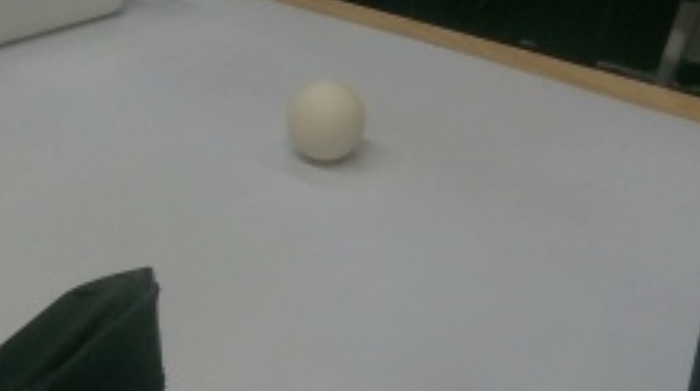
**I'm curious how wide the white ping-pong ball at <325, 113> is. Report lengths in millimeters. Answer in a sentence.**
The real width of the white ping-pong ball at <325, 113> is roughly 37 mm.

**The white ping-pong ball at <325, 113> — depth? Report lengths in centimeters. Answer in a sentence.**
The distance from the camera to the white ping-pong ball at <325, 113> is 31.4 cm.

